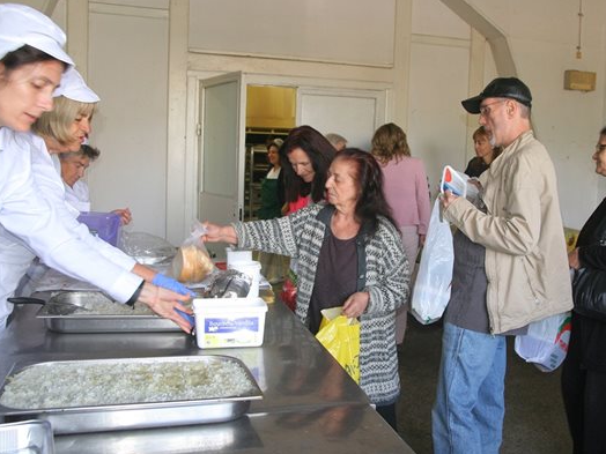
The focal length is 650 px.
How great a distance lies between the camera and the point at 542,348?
2290 millimetres

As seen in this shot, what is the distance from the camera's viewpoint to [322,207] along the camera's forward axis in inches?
91.6

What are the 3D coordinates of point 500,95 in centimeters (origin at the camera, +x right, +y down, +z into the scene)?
(65, -43, 213)

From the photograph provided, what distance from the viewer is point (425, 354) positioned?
4.18 metres

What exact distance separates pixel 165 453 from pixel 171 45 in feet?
13.6

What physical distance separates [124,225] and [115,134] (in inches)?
70.1

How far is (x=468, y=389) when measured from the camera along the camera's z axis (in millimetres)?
2186

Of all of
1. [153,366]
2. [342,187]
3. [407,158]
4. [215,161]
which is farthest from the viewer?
[215,161]

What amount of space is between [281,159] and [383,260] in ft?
3.21

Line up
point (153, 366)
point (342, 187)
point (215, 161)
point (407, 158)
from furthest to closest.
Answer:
point (215, 161) > point (407, 158) > point (342, 187) > point (153, 366)

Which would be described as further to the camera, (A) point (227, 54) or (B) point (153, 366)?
(A) point (227, 54)

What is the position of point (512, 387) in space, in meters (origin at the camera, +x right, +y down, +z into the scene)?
(1.18, 0.90, 3.61)

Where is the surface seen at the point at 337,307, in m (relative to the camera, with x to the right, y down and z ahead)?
(0.11, 0.26, 2.12)

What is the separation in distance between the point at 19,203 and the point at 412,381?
2.63 meters

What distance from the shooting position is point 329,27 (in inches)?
204

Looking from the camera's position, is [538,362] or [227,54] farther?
[227,54]

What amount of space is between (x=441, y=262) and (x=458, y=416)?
0.52 m

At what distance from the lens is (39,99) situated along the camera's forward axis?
138 cm

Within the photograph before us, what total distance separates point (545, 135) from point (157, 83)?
3.20m

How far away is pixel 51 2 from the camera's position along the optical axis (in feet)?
14.7

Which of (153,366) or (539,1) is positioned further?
(539,1)

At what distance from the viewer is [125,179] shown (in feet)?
16.1

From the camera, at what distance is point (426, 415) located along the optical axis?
322 centimetres
